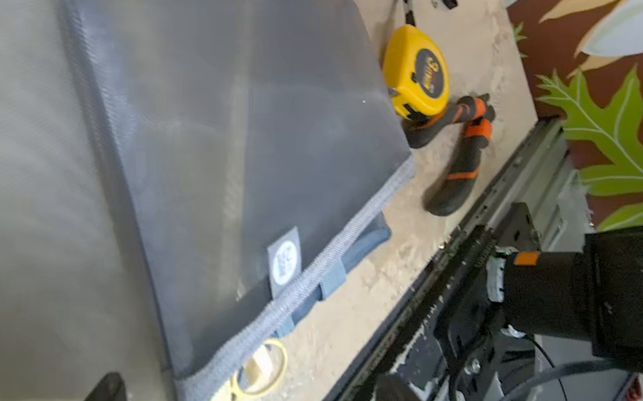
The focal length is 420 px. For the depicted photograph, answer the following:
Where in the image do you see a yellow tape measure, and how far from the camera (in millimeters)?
[416,80], 302 millimeters

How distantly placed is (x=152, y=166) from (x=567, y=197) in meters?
0.564

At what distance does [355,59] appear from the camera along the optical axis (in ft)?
0.848

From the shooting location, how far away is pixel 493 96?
1.505ft

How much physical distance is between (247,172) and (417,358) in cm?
20.9

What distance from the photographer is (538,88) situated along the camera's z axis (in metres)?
0.606

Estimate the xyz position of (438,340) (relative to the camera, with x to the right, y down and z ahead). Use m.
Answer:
(0.081, 0.095, 0.334)

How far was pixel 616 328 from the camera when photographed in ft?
1.022

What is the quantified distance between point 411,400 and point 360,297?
0.605ft

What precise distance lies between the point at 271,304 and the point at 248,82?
8.4cm

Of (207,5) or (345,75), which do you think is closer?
(207,5)

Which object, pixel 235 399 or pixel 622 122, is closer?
pixel 235 399

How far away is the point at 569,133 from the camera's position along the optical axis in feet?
2.004

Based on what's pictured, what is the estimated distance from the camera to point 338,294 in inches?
10.22

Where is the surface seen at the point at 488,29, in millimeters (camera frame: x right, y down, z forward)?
(172, -173, 469)

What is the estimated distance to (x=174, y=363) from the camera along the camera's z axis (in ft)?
0.402

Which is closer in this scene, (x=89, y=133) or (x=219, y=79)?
(x=89, y=133)

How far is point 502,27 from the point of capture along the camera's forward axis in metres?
0.500
